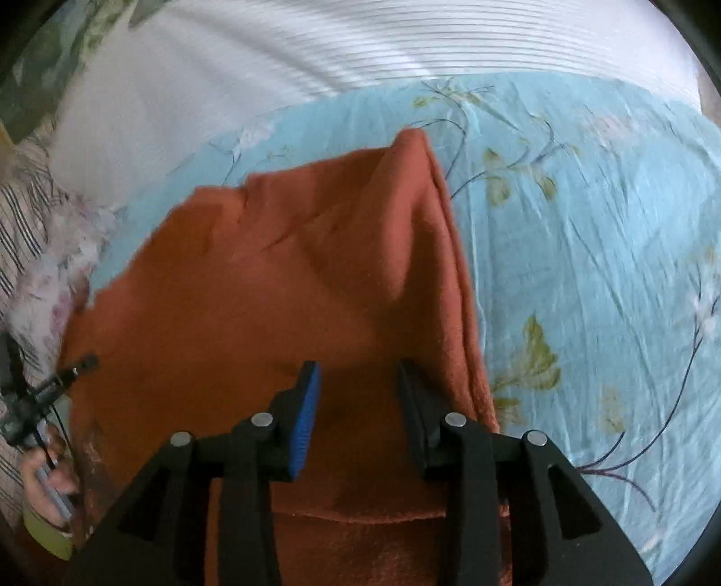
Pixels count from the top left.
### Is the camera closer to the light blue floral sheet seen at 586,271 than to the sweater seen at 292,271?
Yes.

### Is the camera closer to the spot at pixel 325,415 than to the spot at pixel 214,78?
Yes.

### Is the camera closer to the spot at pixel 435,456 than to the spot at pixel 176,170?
Yes.

